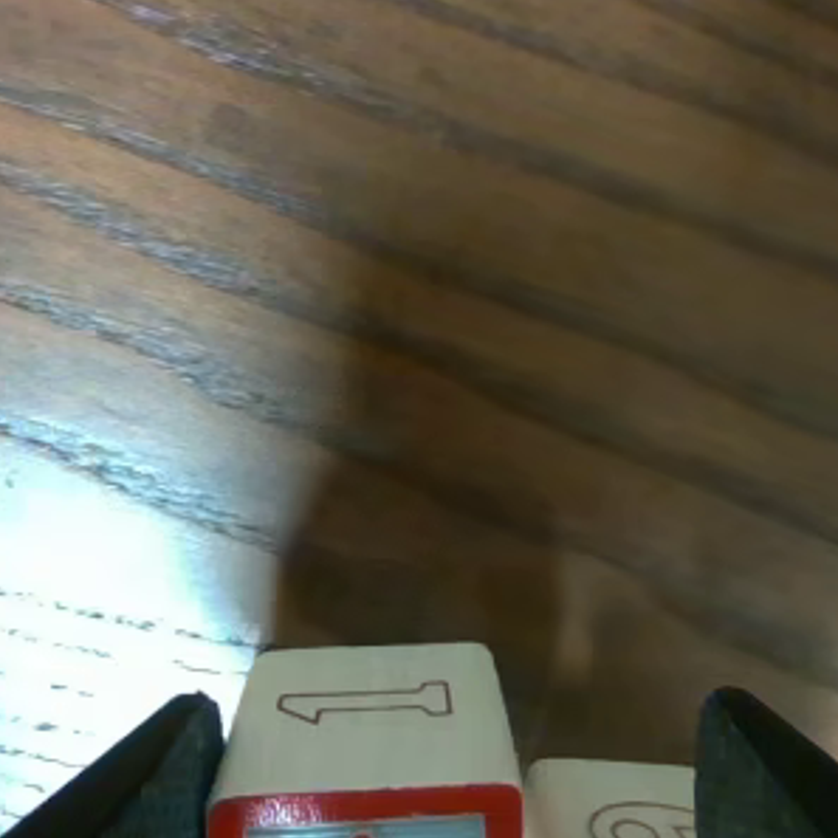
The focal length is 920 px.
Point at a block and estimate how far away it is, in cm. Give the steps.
Location: (365, 822)
Opposite edges: (213, 791), (520, 791)
Span in pixels = 520 - 213 = 307 px
True span ≈ 2.9 cm
Depth = focal length · true span / span in pixels = 920 · 2.9 / 307 = 8.7 cm
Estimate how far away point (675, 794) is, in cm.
10.6
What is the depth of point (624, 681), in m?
0.116
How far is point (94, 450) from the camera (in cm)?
10.5
